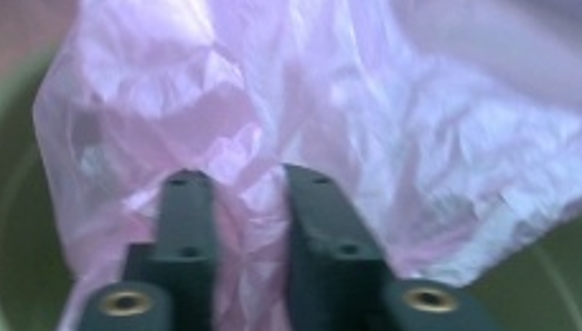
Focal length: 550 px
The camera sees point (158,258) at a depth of 0.071 metres.
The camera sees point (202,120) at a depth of 0.115 metres.
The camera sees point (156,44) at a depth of 0.119 metres.
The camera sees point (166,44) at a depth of 0.120 metres.
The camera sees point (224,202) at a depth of 0.098 metres.
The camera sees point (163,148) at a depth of 0.114 metres.
